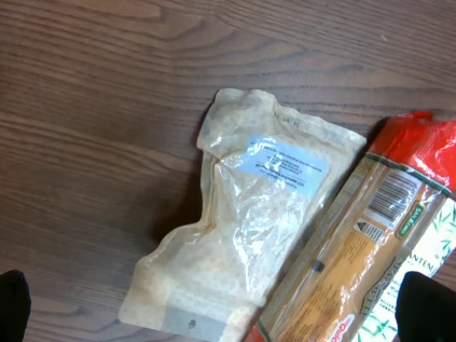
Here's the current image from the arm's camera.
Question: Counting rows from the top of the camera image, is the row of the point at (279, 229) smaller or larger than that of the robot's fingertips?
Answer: The row number is smaller for the point at (279, 229).

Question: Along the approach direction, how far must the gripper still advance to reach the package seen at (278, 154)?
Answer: 18.9 cm from the fingertips.

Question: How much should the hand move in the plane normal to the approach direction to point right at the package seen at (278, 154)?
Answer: The gripper should go 5.8 cm right and 4.2 cm down.

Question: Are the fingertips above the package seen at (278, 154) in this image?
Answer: No.

